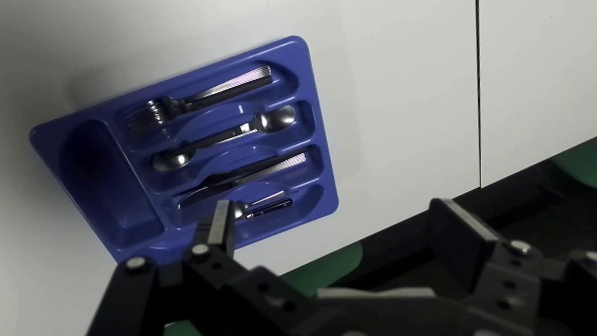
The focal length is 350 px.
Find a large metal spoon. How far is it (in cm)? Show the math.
Location: (269, 122)
Edges: (152, 164), (295, 112)
Apparent size = sqrt((295 - 152)^2 + (164 - 112)^2) = 152 px
Real size ≈ 20.8 cm
Distance from the camera = focal length * real size / apparent size = 350 * 20.8 / 152 = 47.9 cm
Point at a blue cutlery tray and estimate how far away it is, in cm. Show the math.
Location: (127, 194)
Edges: (78, 207), (322, 121)
Apparent size = sqrt((322 - 78)^2 + (207 - 121)^2) = 259 px
Real size ≈ 34.4 cm
Distance from the camera = focal length * real size / apparent size = 350 * 34.4 / 259 = 46.5 cm
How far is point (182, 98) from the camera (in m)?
0.460
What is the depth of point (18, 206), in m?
0.492
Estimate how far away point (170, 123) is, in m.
0.467
